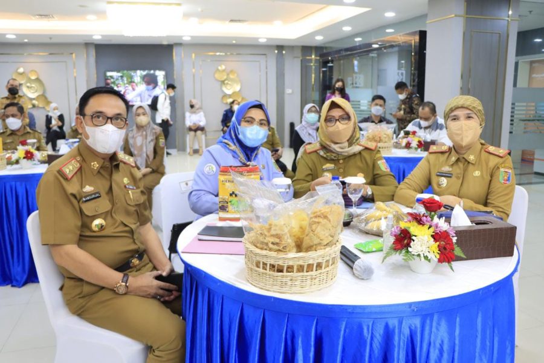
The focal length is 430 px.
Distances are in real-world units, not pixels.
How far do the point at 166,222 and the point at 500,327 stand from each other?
192cm

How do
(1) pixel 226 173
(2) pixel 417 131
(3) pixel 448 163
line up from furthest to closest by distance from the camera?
1. (2) pixel 417 131
2. (3) pixel 448 163
3. (1) pixel 226 173

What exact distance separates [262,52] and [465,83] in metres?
7.84

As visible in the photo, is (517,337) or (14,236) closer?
(517,337)

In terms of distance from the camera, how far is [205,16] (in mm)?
10477

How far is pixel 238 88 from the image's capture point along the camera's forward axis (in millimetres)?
13859

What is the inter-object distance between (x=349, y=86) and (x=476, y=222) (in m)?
10.7

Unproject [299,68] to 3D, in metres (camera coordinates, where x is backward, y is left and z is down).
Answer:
(-14.12, -0.90, -3.68)

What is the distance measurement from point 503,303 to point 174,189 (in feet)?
6.31

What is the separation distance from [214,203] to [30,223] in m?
0.95

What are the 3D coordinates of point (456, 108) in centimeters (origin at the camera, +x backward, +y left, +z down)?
(-272, -116, -46)

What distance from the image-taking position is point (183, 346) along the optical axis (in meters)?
1.82

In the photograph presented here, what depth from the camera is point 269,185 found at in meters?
1.68

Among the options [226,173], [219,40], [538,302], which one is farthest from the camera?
[219,40]

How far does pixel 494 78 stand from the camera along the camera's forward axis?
7.58m

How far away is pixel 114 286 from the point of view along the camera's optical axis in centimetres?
183

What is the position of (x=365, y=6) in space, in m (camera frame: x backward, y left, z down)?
(-8.09, -1.75, -3.27)

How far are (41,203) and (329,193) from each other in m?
1.16

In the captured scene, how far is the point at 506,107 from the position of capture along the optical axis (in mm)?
7746

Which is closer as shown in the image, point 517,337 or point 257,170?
point 257,170

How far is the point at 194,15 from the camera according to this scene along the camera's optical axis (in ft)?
33.7

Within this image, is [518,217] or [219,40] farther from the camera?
[219,40]

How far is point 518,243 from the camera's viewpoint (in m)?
2.27
